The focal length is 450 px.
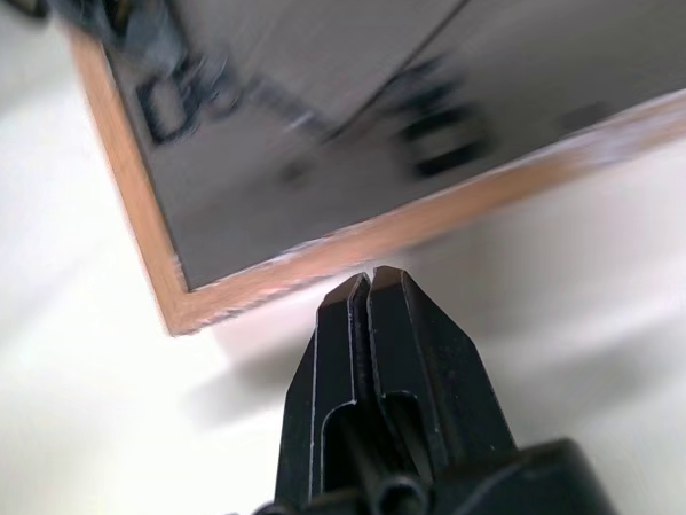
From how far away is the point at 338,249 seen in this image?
10.7 centimetres

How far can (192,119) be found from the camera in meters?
0.122

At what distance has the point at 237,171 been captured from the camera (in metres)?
0.117

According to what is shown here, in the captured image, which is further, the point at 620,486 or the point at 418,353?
the point at 620,486

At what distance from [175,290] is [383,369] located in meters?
0.071

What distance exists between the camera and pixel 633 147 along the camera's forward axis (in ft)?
0.324

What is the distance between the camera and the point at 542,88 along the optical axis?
0.346ft

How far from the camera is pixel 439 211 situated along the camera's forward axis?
103 millimetres

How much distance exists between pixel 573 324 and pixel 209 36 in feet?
0.422

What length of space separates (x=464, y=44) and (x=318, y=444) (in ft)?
0.318

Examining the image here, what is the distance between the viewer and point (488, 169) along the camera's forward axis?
0.344ft

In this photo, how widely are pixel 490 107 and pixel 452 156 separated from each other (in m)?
0.015

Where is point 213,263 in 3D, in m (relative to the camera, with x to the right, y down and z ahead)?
(-0.033, 0.001, 0.115)

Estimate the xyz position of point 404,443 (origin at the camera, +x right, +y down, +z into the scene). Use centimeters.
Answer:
(0.9, 2.6, 6.4)

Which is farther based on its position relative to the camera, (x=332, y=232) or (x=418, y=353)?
(x=332, y=232)

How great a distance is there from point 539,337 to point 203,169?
101 mm

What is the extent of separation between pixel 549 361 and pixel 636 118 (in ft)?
0.207

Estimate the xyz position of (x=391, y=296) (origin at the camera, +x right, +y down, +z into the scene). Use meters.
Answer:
(0.008, 0.007, 0.080)

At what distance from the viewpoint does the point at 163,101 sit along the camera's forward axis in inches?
4.90

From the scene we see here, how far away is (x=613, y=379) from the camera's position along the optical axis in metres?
0.122

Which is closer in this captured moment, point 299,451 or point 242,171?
point 299,451
